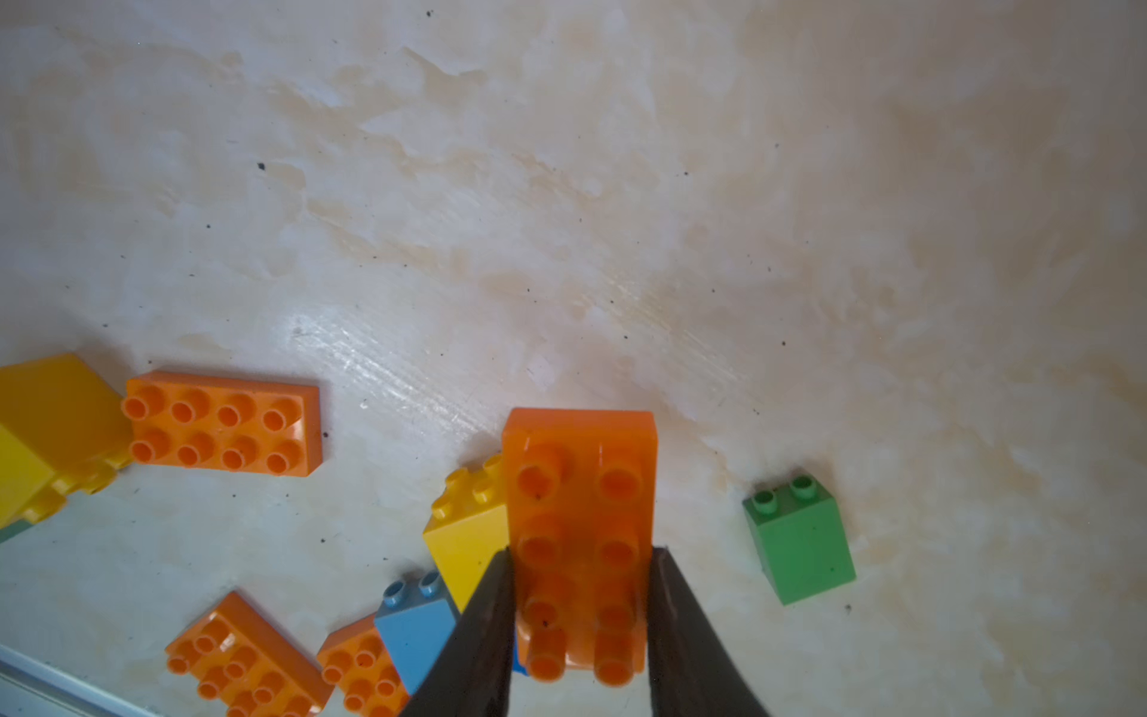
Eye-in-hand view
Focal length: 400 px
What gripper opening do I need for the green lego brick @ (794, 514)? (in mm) About 35 mm across.
